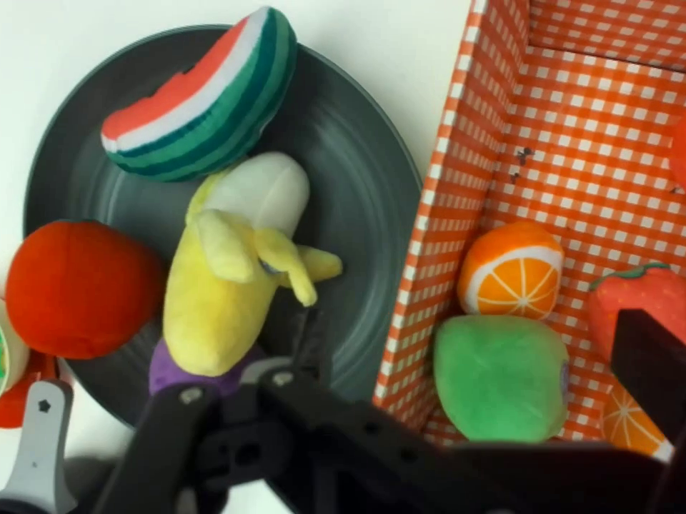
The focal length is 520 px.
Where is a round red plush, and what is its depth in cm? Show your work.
Pixel: (85, 275)
Opposite edges: (72, 357), (96, 222)
Size in pixels = sqrt((96 - 72)^2 + (357 - 222)^2) = 137 px
Physical size: about 7.7 cm
Distance = focal length * physical size / size in pixels = 520 * 7.7 / 137 = 29.2 cm
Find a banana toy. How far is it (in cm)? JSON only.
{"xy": [238, 259], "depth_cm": 23.2}
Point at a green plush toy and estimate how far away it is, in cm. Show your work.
Pixel: (501, 365)
Opposite edges: (435, 379), (567, 379)
Size in pixels = 567 - 435 = 132 px
Physical size: about 6.1 cm
Distance = focal length * physical size / size in pixels = 520 * 6.1 / 132 = 24.0 cm
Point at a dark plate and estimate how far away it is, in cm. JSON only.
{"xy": [329, 129], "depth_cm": 30.7}
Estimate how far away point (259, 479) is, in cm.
11.9
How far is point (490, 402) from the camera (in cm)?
23.2
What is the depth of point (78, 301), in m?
0.278
